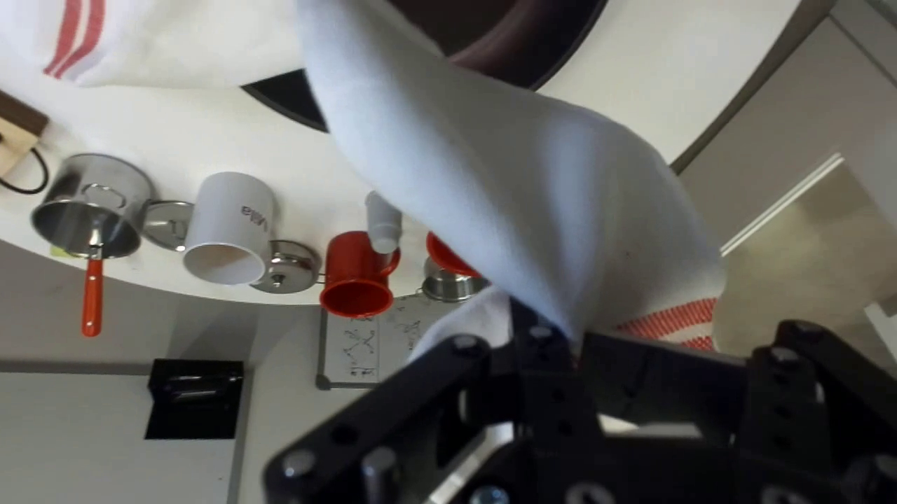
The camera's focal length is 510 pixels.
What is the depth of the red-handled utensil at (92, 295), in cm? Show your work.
Real size ≈ 9.7 cm
Opposite edges: (91, 337), (94, 249)
Apparent size = √((94 - 91)² + (337 - 249)²) = 88 px
Depth = focal length · real size / apparent size = 510 · 9.7 / 88 = 56.2 cm
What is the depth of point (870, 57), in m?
1.154
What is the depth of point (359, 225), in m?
0.658
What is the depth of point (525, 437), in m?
0.093
